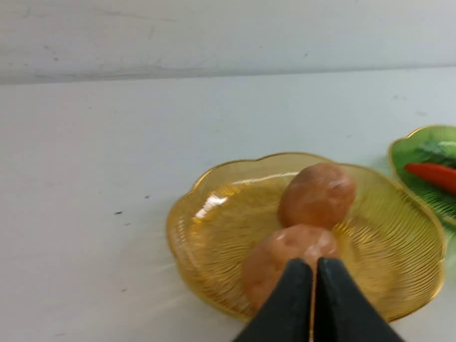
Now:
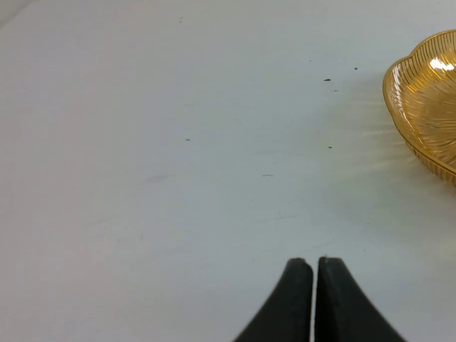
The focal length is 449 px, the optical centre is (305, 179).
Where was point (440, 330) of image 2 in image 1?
out of view
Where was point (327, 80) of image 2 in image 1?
[118, 213]
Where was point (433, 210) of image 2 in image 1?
[219, 339]
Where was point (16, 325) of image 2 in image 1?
out of view
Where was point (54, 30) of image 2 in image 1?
out of view
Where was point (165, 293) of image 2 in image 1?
out of view
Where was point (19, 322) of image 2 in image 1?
out of view
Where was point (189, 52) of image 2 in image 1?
out of view
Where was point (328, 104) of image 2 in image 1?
[121, 240]
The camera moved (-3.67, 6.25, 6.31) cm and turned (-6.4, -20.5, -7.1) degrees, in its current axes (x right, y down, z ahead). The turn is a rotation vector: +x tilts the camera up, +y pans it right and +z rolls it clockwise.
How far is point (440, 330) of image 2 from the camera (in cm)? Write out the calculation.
In image 1: out of view, so can't triangulate
Depth ≈ 23.9 cm
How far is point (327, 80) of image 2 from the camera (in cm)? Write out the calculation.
In image 1: (118, 213)
Lens distortion: small
Corrected for the turn = (118, 213) rotated by (6.4, 20.5, 7.1) degrees = (289, 150)
Shift in y = 150 - 80 = 70 px
Pixels from centre = 150 - 179 = -29 px
Depth = (focal length * move down - pixels from centre * move ahead) / shift = (449 * 6.25 - (-29) * 6.31) / 70 = (2806.25 - (-182.99)) / 70 = 2989.24 / 70 = 42.7 cm
